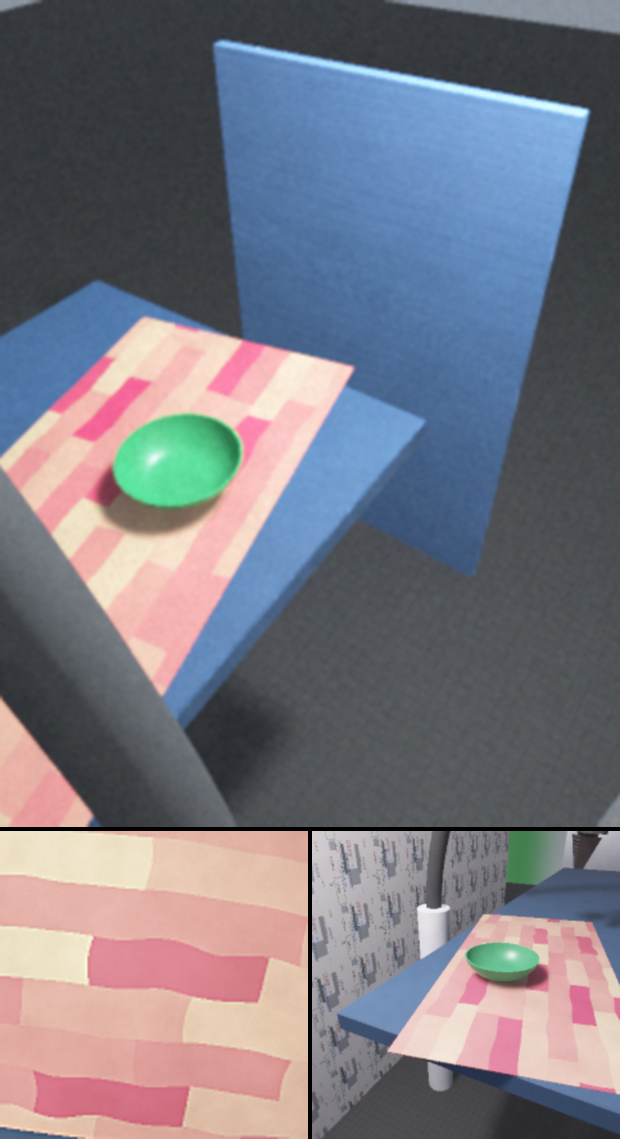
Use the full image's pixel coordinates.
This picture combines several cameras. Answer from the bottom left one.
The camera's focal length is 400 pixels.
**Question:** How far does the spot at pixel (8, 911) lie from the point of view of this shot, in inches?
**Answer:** 9.2 inches

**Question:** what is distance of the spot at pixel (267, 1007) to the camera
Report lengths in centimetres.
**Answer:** 24.9 centimetres

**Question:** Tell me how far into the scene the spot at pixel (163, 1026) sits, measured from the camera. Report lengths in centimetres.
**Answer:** 25.1 centimetres

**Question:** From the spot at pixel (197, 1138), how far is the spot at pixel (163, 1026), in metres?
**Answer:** 0.087 metres

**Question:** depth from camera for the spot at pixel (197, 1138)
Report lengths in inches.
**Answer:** 10.5 inches

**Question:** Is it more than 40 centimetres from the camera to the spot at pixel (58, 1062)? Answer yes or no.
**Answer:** No

